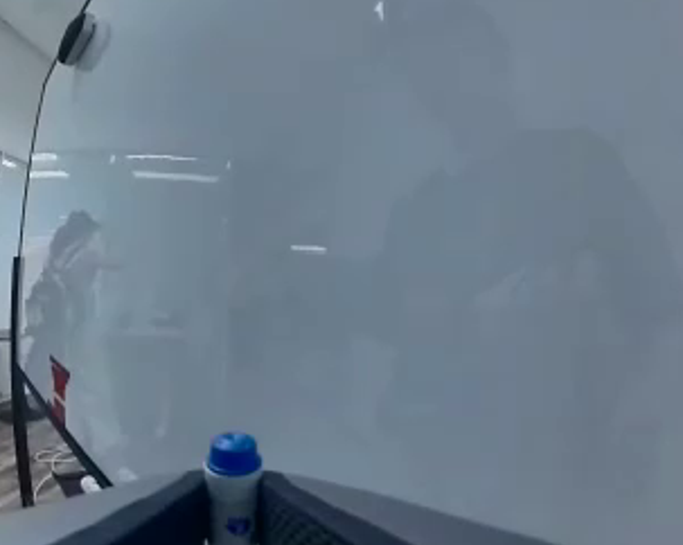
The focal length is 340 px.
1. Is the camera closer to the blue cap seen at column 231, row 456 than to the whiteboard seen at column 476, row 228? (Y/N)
Y.
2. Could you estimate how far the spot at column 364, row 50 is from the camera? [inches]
6.1 inches.
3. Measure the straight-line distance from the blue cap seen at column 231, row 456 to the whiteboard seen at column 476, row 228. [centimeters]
11.1 centimeters.
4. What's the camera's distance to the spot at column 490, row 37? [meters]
0.123 meters.
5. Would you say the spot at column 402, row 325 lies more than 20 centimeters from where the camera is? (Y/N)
N.
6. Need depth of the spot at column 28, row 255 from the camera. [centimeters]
58.6 centimeters.
